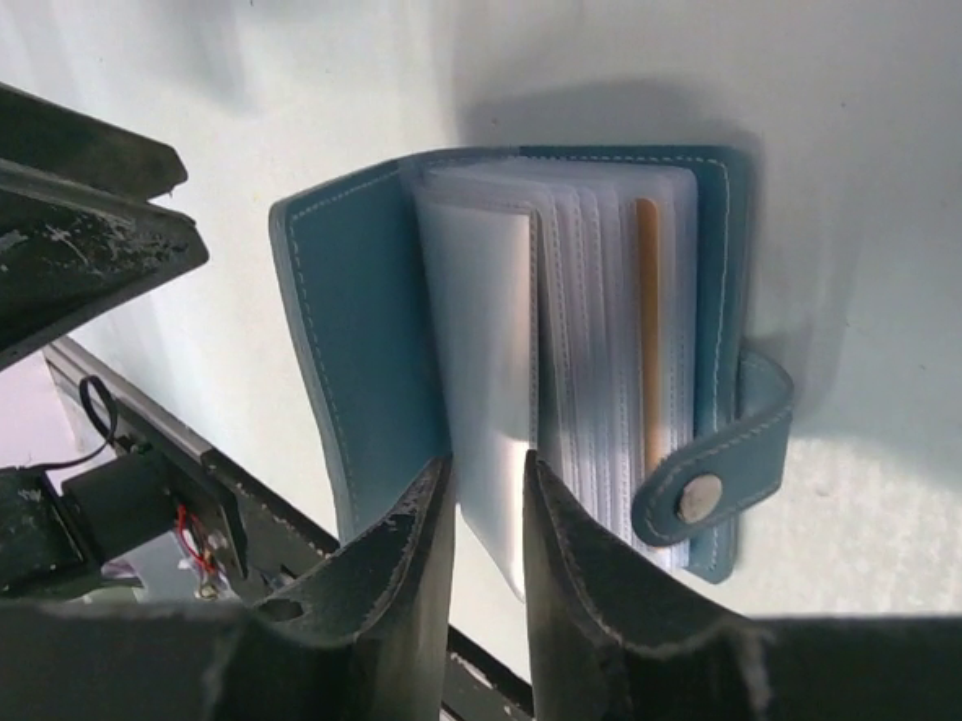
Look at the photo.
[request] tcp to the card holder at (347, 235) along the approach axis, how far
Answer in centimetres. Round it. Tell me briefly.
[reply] Around 5cm to go.
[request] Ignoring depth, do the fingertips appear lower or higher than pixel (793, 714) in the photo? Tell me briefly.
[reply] In the photo, the fingertips appear higher than pixel (793, 714).
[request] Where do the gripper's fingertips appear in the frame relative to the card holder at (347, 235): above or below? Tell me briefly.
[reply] In the frame, the gripper's fingertips are below the card holder at (347, 235).
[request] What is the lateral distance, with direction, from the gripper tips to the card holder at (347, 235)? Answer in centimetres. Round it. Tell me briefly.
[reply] 3cm to the left or so.
